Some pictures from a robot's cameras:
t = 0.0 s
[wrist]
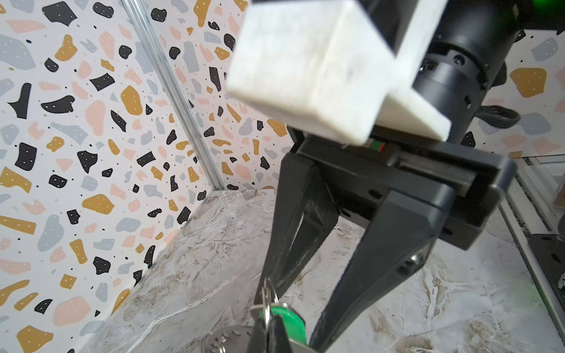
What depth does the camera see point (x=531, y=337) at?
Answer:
11.7 inches
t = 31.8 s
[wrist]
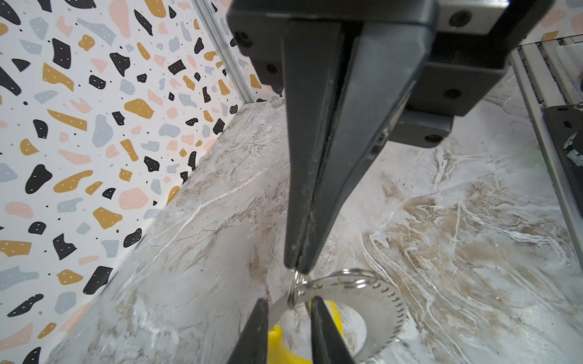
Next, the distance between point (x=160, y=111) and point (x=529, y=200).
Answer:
29.2 inches
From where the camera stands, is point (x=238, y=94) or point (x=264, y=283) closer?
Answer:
point (x=264, y=283)
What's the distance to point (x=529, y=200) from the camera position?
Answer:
11.2 inches
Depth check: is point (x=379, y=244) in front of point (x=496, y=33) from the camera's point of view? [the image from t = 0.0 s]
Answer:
yes
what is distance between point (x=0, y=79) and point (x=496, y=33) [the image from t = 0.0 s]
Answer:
25.3 inches
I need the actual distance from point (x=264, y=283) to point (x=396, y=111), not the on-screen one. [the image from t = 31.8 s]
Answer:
12.7 inches
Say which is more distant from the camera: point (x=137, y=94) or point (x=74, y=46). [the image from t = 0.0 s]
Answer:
point (x=137, y=94)
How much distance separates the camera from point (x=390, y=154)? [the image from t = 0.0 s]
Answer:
4.4 inches
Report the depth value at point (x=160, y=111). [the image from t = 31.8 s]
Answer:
22.1 inches
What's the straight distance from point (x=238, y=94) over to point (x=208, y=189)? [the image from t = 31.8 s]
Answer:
16.6 inches
